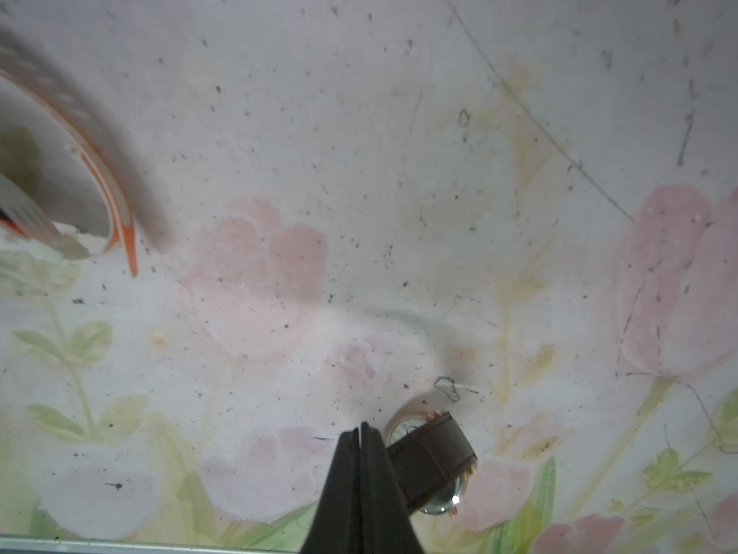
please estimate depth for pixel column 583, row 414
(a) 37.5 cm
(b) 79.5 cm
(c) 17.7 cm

(c) 17.7 cm

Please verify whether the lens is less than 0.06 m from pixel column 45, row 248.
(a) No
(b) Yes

(a) No

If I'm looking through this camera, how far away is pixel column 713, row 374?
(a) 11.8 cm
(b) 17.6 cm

(b) 17.6 cm

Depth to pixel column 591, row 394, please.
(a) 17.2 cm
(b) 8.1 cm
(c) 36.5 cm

(a) 17.2 cm

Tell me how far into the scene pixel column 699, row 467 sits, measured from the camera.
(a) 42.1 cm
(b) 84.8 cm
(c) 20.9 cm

(c) 20.9 cm

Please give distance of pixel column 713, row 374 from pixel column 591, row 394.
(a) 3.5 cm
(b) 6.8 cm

(b) 6.8 cm

